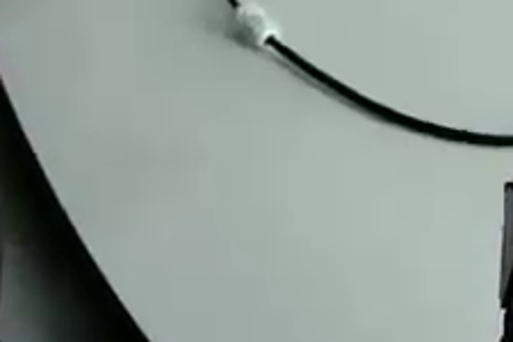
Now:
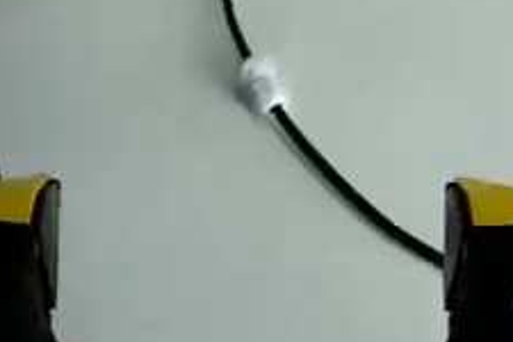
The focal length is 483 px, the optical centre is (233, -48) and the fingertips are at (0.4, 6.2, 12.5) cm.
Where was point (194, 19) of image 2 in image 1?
out of view
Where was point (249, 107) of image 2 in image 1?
[247, 44]
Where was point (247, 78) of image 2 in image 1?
[241, 20]
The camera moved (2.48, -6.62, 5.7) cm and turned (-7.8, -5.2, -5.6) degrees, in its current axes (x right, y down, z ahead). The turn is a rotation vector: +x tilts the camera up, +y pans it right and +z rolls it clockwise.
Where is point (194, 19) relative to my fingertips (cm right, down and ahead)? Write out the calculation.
Same point in image 1: out of view, so can't triangulate
Estimated depth ≈ 31.7 cm
Right of the camera = (x - centre x) * depth / focal length = (194 - 233) * 31.7 / 483 = -2.6 cm
Down from the camera = (y - centre y) * depth / focal length = (19 - (-48)) * 31.7 / 483 = 4.4 cm
From the fingertips = (right, down, depth) - fingertips = (-2.6, 4.4, 31.7) - (0.4, 6.2, 12.5) = (-3.0, -1.8, 19.2) cm
Would closing now pinch that exact spot? no
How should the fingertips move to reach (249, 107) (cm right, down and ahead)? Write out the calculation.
Same point in image 1: (247, 44)
Lens distortion: small
With the camera's turn undone = (247, 44) rotated by (7.8, 5.2, 5.6) degrees = (285, -19)
Parallax in y = -19 - 107 = -126 px
Pixels from centre = -19 - (-48) = 29 px
Depth = (focal length * move down - pixels from centre * move ahead) / parallax = (483 * (-6.62) - 29 * 5.7) / (-126) = (-3197.46 - 165.3) / (-126) = -3362.76 / (-126) = 26.7 cm
Right of the camera ≈ 0.9 cm
Down from the camera ≈ 8.9 cm
From the fingertips = (right, down, depth) - fingertips = (0.9, 8.9, 26.7) - (0.4, 6.2, 12.5) = (0.5, 2.7, 14.2) cm
Would closing now pinch that exact spot? no
